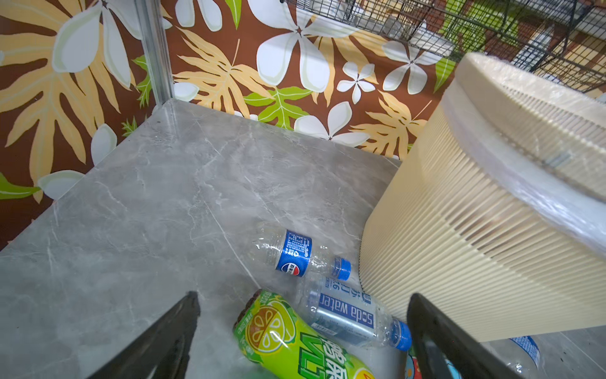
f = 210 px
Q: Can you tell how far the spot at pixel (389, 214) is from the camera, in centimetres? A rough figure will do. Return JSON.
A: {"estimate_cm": 32}
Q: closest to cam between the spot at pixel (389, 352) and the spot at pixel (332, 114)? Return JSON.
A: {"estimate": "spot at pixel (389, 352)"}
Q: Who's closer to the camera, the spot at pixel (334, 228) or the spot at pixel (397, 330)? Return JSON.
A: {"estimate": "spot at pixel (397, 330)"}
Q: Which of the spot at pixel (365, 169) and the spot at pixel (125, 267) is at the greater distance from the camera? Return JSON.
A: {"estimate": "spot at pixel (365, 169)"}
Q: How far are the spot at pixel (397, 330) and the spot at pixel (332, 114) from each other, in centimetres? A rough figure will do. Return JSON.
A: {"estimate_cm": 49}
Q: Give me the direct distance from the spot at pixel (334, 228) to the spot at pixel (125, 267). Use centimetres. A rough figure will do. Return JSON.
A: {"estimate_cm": 33}
